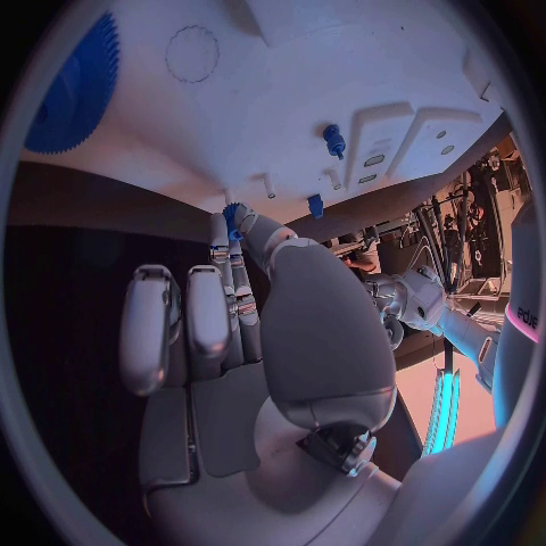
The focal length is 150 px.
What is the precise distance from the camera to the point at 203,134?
0.07m

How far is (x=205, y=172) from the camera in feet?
0.34

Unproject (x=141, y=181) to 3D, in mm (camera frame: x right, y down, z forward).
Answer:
(-94, -54, 82)

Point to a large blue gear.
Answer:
(72, 85)

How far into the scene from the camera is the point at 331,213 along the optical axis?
294 millimetres

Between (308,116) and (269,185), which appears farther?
(269,185)

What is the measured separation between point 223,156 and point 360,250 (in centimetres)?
178.8

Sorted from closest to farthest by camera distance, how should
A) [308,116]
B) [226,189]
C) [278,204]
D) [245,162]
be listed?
[308,116] < [245,162] < [226,189] < [278,204]

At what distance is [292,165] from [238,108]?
7.4 cm

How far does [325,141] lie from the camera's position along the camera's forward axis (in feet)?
0.34

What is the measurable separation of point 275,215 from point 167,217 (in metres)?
0.15

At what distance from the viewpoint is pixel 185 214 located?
15.8cm

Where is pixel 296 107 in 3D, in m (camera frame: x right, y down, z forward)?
(0.017, -0.081, 0.072)

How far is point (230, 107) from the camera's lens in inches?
2.52

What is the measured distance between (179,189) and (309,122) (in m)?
0.11

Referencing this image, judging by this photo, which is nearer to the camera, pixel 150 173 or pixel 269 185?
pixel 150 173

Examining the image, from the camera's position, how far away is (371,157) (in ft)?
0.38

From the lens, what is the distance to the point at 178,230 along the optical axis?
182 millimetres
